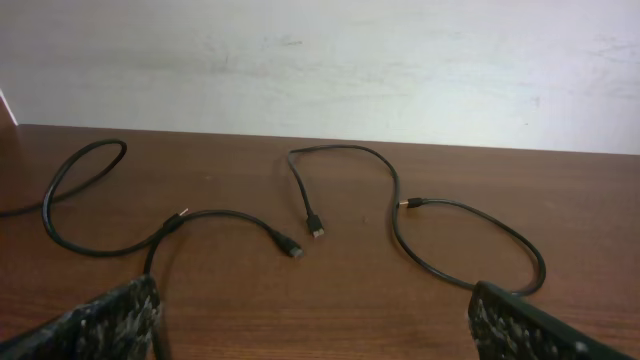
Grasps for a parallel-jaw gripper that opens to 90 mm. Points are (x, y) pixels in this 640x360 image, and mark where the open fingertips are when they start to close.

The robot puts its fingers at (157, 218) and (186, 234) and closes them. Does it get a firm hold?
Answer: Yes

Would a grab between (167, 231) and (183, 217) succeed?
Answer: No

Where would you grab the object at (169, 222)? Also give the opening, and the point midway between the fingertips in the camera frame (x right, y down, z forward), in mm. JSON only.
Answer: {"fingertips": [[166, 213], [182, 236]], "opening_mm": 52, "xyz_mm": [-172, 51, 380]}

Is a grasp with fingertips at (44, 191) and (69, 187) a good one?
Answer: Yes

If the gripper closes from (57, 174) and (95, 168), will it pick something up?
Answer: No

